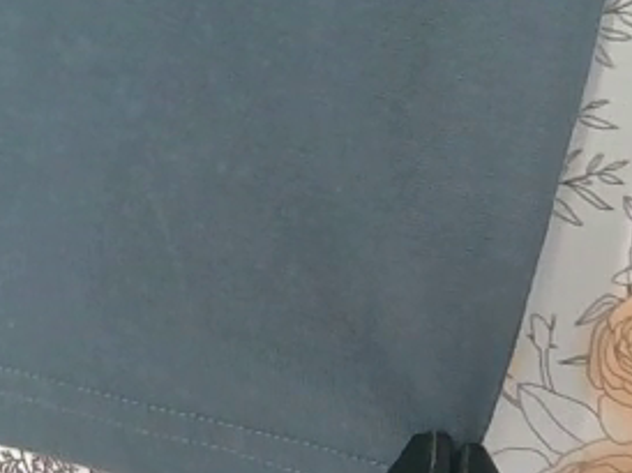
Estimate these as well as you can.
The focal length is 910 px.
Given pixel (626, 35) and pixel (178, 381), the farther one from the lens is pixel (178, 381).
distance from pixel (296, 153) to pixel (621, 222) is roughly 0.064 m
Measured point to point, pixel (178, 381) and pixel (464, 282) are 0.064 m apart.
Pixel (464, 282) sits 0.178 m from the camera.
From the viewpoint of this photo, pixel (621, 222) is 0.170 m away.
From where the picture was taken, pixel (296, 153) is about 0.178 m away.
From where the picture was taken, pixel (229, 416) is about 0.195 m away.
